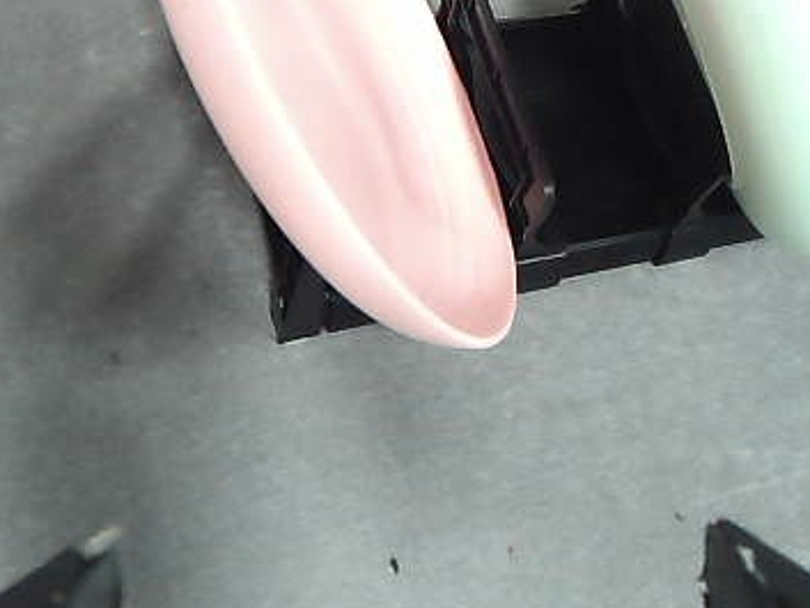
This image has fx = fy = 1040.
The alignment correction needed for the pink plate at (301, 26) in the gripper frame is 1.4 inches left and 1.6 inches up.
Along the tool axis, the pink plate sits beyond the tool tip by 8.8 inches.
